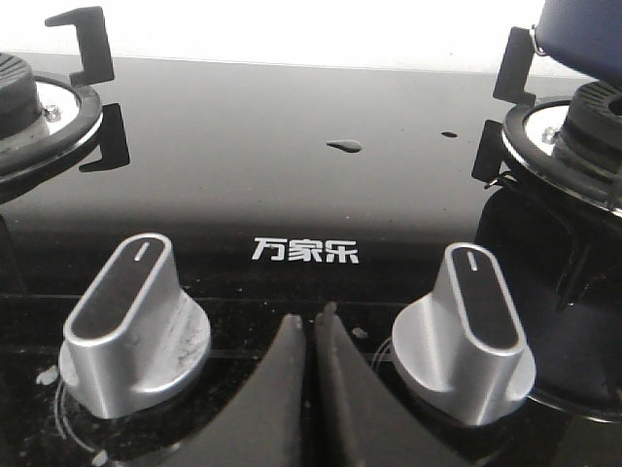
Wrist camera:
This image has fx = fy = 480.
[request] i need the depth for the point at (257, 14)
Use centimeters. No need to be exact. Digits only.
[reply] 50
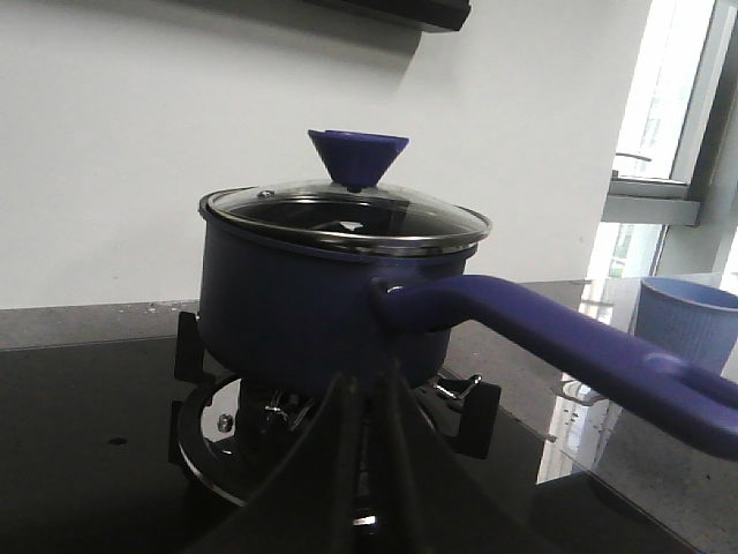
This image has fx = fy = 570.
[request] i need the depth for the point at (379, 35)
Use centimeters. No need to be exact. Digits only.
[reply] 59
